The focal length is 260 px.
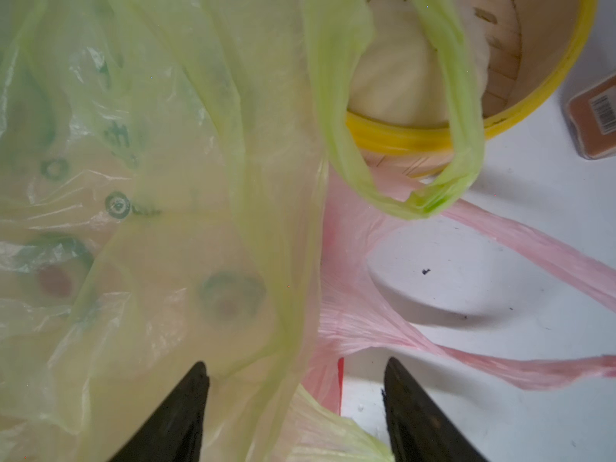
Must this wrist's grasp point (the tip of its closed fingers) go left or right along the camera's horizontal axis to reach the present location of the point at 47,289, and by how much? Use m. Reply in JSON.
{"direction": "left", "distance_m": 0.146}

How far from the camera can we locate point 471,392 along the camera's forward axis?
168 millimetres

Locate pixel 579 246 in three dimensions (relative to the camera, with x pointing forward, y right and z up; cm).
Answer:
(17.7, 17.2, -0.9)

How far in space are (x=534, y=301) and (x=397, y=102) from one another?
0.491 ft

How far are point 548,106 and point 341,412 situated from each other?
233mm

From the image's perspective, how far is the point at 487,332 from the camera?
0.172m

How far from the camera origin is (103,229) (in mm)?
145

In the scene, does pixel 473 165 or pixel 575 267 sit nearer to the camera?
pixel 473 165

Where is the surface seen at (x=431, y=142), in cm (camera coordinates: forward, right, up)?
(12.1, 5.5, 3.8)

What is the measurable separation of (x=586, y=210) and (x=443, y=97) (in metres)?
0.142

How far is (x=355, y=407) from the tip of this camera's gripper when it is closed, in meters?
0.095

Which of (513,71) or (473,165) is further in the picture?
(513,71)

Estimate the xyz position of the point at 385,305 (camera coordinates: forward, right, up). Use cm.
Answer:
(15.8, 4.5, -4.1)

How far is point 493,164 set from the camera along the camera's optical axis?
0.182m

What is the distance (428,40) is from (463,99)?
1.29 inches

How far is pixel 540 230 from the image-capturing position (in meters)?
0.178

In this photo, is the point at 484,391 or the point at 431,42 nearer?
the point at 431,42

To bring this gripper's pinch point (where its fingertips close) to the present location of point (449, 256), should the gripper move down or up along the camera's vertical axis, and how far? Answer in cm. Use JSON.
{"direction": "up", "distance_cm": 3.3}

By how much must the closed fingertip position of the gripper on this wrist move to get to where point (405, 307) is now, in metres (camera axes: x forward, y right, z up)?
(0.076, 0.068, 0.003)

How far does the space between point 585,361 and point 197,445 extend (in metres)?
0.222

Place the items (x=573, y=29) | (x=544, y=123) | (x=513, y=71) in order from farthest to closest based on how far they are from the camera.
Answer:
(x=544, y=123), (x=513, y=71), (x=573, y=29)

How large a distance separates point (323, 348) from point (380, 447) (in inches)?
2.51

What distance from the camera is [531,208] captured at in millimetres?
179

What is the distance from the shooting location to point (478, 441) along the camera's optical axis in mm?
165

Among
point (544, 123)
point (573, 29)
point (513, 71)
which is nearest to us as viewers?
point (573, 29)

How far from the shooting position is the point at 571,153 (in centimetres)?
18.2

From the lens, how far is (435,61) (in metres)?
0.112
